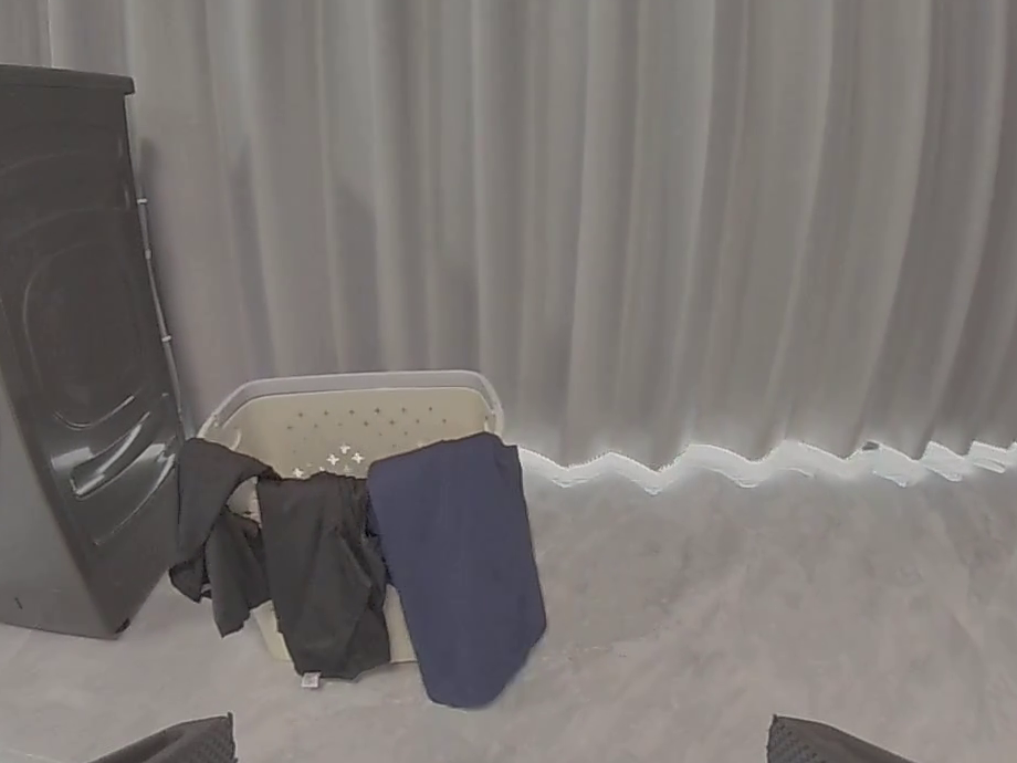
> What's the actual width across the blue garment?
16.5 centimetres, roughly.
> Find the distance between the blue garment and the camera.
Estimated at 63.1 centimetres.
